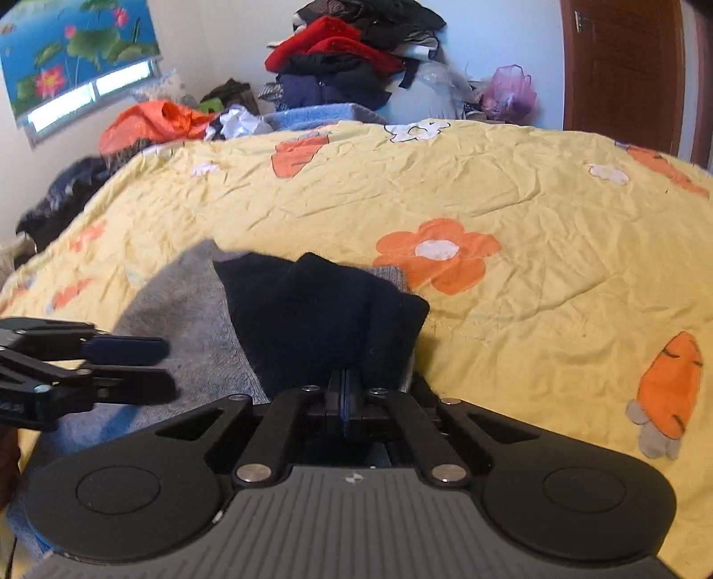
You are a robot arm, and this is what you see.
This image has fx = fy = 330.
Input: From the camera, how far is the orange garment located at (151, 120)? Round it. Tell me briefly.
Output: 73 cm from the camera.
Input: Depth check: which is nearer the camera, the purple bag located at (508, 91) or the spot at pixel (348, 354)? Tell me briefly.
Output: That's the spot at pixel (348, 354).
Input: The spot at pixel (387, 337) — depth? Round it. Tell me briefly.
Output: It's 14 cm away.
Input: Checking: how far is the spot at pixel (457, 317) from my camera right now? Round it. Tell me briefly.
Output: Somewhere near 19 cm.
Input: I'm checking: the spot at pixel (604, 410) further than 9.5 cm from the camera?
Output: Yes.
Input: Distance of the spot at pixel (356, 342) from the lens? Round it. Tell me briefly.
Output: Maybe 14 cm.
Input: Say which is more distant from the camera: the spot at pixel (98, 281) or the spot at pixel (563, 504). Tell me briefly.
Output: The spot at pixel (98, 281) is the farther one.
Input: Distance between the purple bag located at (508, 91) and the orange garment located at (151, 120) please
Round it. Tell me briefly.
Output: I get 164 cm.
